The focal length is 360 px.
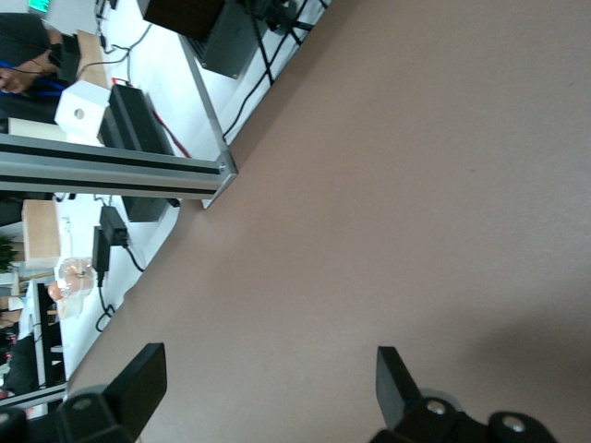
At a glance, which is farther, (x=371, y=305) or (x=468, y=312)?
(x=371, y=305)

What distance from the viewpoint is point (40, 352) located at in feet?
5.61

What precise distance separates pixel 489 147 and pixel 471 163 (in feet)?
0.05

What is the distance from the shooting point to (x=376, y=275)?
0.30m

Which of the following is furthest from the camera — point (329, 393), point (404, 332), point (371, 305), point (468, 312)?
point (329, 393)

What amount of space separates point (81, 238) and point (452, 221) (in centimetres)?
109.0

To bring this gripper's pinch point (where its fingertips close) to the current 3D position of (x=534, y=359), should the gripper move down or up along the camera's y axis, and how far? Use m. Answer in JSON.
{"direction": "down", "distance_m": 0.025}

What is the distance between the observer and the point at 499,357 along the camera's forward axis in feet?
0.77

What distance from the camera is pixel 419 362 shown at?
0.28m

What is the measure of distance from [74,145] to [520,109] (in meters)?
0.40

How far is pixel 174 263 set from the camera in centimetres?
58.7

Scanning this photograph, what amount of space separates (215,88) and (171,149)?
15.3 cm

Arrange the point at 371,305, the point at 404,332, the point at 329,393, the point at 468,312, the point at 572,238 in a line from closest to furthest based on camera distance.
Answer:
the point at 572,238, the point at 468,312, the point at 404,332, the point at 371,305, the point at 329,393

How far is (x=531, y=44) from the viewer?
0.22 meters

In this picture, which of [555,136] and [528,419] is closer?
[528,419]

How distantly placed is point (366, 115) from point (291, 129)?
98mm

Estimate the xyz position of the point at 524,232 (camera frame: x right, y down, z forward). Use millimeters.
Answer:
(144, 6, 225)

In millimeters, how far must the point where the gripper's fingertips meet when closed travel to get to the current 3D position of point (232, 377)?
341

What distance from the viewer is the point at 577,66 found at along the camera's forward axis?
206mm

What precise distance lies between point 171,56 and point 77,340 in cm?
91.6

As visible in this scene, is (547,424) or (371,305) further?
(371,305)

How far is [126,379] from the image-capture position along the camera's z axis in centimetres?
12.0

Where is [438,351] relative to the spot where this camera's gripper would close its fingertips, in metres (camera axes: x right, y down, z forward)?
(0.115, 0.036, 0.101)

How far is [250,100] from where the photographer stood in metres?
0.44

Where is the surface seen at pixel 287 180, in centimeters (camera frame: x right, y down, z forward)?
(-1.1, -4.6, 38.9)

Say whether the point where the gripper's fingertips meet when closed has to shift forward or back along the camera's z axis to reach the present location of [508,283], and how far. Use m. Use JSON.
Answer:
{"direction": "forward", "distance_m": 0.068}

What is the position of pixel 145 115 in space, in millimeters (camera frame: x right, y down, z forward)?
(-271, -190, 631)
